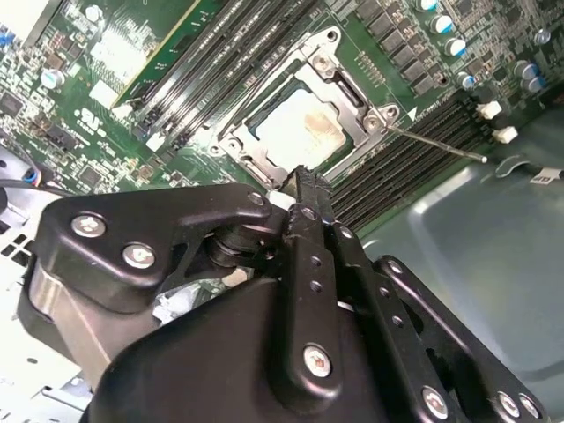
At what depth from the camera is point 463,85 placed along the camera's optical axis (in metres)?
0.19

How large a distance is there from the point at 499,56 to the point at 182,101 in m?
0.18

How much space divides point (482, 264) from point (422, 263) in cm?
3.3

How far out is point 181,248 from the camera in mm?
93

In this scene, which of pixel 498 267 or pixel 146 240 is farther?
pixel 498 267

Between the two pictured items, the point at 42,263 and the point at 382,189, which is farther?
the point at 382,189

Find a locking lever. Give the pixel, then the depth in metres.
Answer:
[437,144], 0.214 metres

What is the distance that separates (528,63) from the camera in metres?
0.19

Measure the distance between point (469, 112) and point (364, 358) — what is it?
0.18 meters

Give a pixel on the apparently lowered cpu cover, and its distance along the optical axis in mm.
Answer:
[327, 77], 193 mm

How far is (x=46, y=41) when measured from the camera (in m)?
0.19

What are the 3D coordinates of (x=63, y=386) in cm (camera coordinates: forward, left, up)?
(22.1, 13.8, -11.3)

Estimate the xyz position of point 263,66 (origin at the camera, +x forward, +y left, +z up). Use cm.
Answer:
(19.2, 0.9, 7.9)

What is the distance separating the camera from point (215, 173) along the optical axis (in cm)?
22.7

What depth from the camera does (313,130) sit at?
0.20 meters

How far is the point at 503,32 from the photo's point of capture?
18.3cm

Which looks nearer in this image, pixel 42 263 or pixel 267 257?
pixel 42 263

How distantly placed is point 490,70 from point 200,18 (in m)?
0.16

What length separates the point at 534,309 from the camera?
5.74 inches
